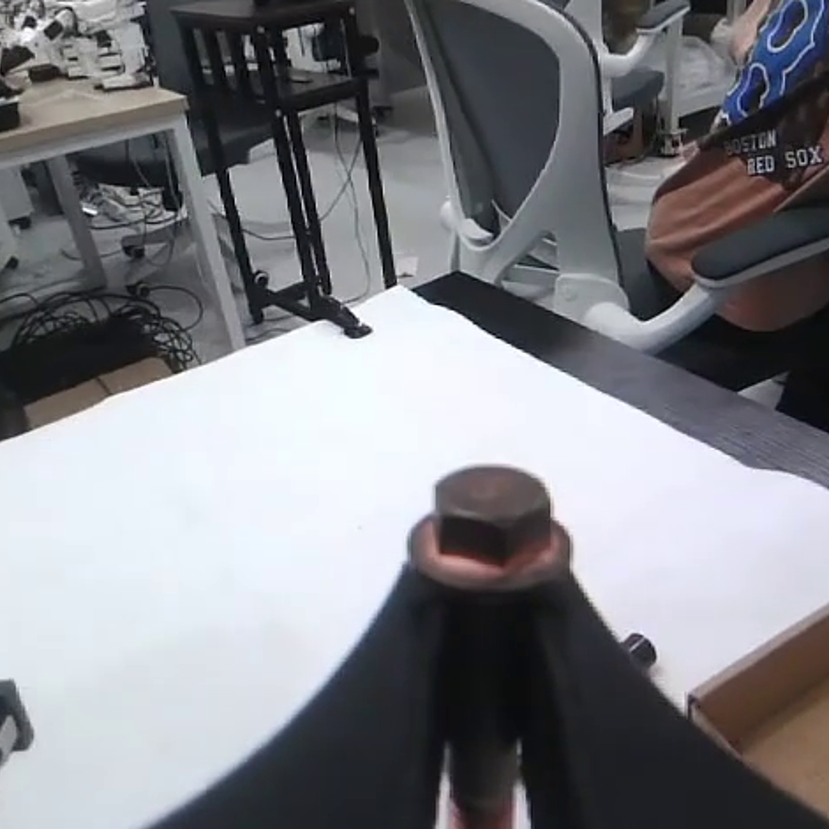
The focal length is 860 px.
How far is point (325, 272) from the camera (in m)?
2.364
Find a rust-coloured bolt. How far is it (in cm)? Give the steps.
Position in the image: (492, 522)
Endpoints: (434, 505), (552, 522)
Apparent size = √((552 − 434)² + (522 − 505)²) = 119 px
Actual size ≈ 1.5 cm
Distance = focal length × actual size ÷ apparent size = 860 × 1.5 ÷ 119 = 10.8 cm
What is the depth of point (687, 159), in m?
1.294
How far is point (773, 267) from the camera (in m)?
1.115
